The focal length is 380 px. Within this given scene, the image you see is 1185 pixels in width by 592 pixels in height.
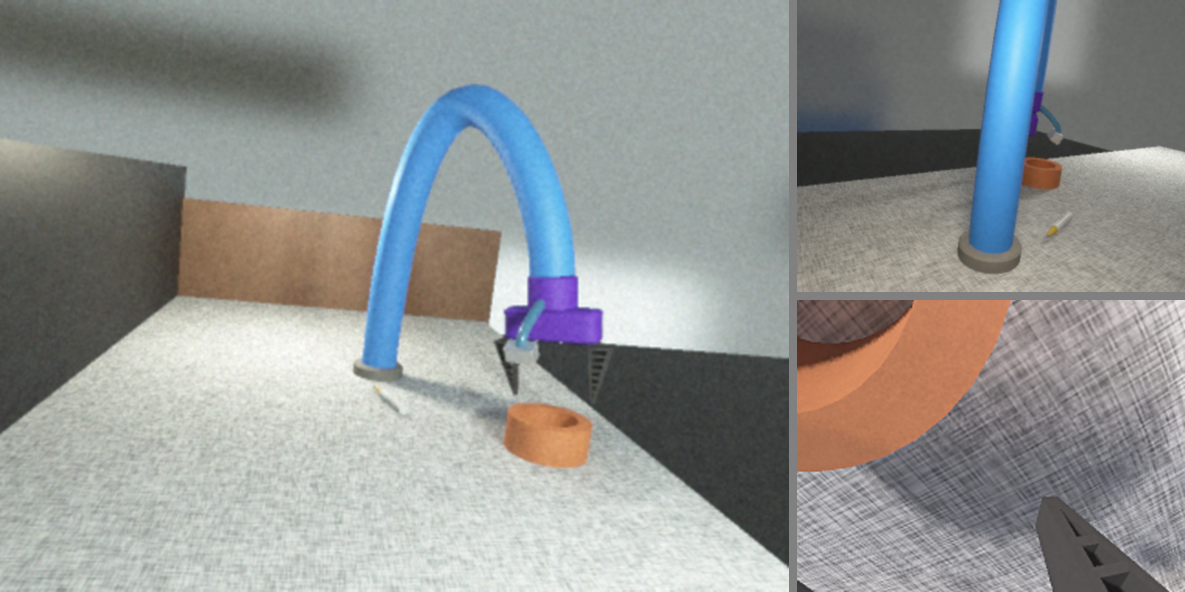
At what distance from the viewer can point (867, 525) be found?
0.564 feet

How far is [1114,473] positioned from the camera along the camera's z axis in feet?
0.521

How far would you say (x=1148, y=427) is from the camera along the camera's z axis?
145 mm

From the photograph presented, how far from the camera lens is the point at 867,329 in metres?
0.115

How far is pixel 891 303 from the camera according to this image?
4.36 inches

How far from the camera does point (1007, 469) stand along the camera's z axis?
0.504 ft

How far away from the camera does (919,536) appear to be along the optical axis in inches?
6.96
